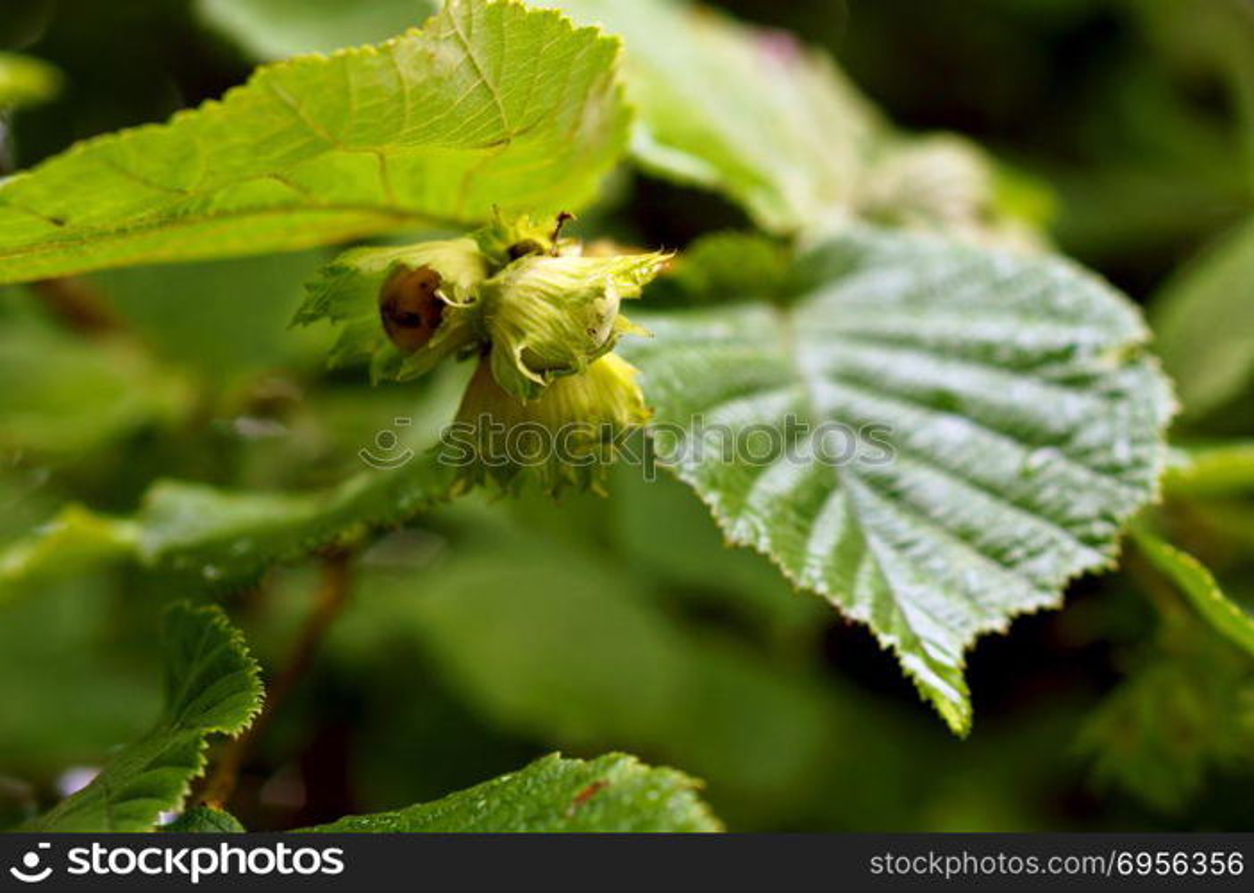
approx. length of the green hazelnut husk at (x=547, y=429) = 28mm
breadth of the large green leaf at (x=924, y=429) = 79mm
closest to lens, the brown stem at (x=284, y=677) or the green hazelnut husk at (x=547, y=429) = the green hazelnut husk
